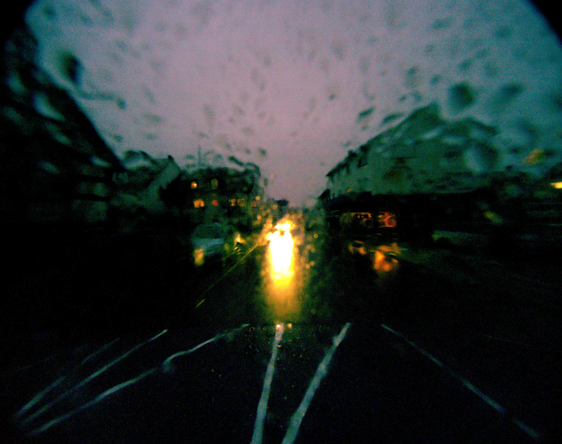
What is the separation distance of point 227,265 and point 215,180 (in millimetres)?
28487

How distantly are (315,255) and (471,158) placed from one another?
2102 centimetres

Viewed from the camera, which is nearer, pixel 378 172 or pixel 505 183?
pixel 378 172

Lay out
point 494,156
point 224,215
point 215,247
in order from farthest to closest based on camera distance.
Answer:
point 224,215, point 494,156, point 215,247

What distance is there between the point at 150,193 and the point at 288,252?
30.4m

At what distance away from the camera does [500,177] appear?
40.7 meters

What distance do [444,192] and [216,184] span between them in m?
31.8

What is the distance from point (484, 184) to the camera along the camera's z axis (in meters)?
19.0

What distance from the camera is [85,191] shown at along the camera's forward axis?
6985mm

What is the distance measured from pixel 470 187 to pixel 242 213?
28.2 meters

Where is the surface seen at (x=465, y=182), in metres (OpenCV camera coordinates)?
(18.02, -4.13, 19.37)

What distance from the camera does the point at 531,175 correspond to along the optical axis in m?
42.0

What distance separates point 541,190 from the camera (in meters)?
38.8

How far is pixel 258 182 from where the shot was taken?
36618 millimetres

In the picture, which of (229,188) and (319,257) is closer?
(319,257)

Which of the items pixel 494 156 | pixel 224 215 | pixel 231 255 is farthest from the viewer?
pixel 224 215

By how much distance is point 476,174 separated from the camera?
19071 millimetres

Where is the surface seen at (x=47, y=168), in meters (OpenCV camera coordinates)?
(-7.07, -1.66, 5.95)

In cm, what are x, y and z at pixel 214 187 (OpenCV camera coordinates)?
(-1166, -631, 3389)

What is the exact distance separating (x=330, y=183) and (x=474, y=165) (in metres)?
19.8

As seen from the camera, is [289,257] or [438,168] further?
[438,168]

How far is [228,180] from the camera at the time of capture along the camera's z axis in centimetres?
3496

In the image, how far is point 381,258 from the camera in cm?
2057
